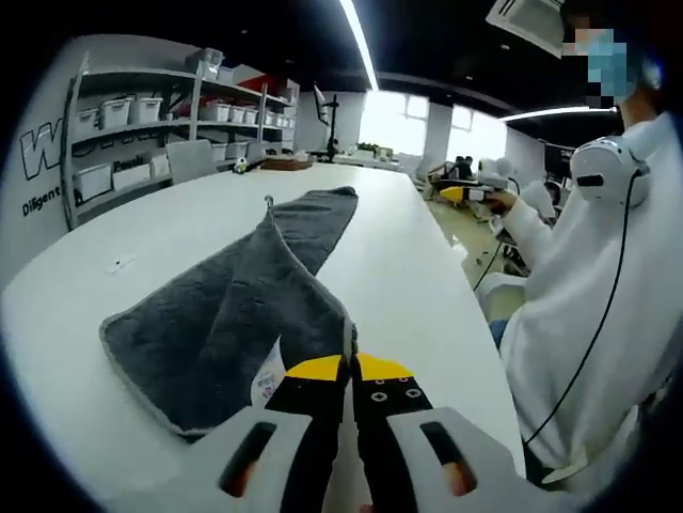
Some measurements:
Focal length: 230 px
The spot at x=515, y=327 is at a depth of 12.6 in.
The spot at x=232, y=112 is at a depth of 93.1 in.
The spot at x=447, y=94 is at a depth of 178.0 in.
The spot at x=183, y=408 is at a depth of 4.3 in.
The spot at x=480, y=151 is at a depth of 204.3 in.
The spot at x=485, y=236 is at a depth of 121.3 in.
